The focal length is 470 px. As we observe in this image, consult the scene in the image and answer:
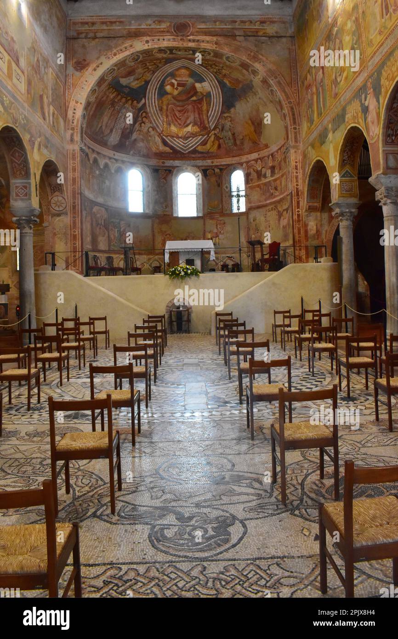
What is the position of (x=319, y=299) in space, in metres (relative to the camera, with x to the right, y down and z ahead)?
(4.61, -0.78, 17.84)

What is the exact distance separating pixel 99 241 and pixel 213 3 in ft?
40.2

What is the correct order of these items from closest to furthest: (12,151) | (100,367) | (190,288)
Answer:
(100,367)
(12,151)
(190,288)

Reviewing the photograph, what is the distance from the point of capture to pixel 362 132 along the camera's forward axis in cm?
1470

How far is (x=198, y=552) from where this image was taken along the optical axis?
11.1 ft

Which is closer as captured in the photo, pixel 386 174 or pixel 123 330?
pixel 386 174

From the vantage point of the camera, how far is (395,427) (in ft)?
20.3

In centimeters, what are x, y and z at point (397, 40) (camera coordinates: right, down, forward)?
(467, -656, 1098)

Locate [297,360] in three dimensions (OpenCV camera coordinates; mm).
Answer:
(2479, 1034, 11734)

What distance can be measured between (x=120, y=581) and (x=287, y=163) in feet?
70.4

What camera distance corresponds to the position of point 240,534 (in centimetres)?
363

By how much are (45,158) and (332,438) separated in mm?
16424

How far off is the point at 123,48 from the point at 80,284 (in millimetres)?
11713

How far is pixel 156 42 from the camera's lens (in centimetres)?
2136

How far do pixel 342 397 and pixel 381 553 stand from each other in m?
5.50

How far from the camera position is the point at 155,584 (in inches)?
118

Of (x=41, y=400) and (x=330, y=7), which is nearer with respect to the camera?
(x=41, y=400)

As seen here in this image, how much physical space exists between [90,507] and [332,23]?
17546 millimetres

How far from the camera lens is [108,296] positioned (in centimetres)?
1711

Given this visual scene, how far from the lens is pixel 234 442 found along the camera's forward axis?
228 inches

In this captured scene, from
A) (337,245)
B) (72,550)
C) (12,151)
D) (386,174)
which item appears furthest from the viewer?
(337,245)

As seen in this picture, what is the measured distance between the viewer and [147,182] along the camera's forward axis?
89.0ft

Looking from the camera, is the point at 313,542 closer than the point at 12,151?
Yes
